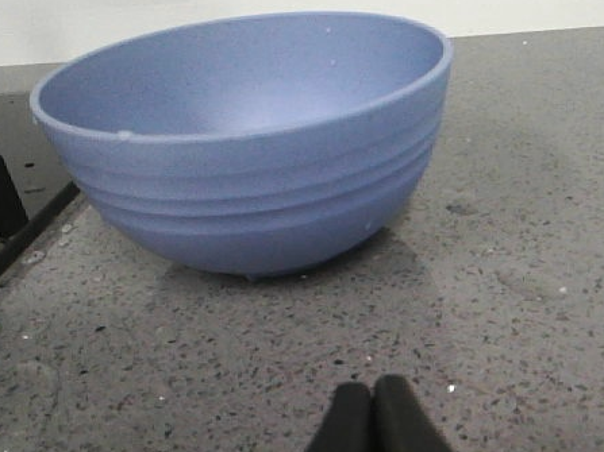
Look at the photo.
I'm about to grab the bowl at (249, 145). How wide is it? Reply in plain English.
Approximately 0.121m.
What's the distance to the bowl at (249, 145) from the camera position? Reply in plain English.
0.178m, roughly.
